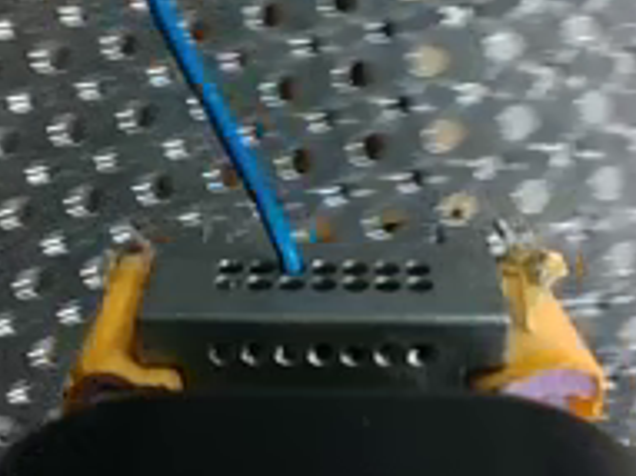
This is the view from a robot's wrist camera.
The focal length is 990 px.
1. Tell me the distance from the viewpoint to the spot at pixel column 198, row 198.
About 272 millimetres.
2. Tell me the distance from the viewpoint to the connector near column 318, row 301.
About 117 millimetres.
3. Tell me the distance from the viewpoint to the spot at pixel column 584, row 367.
About 119 millimetres.
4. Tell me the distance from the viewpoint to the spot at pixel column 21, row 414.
About 284 millimetres.
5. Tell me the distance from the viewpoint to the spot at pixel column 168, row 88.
About 269 millimetres.
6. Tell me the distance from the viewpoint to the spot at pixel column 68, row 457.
About 81 millimetres.
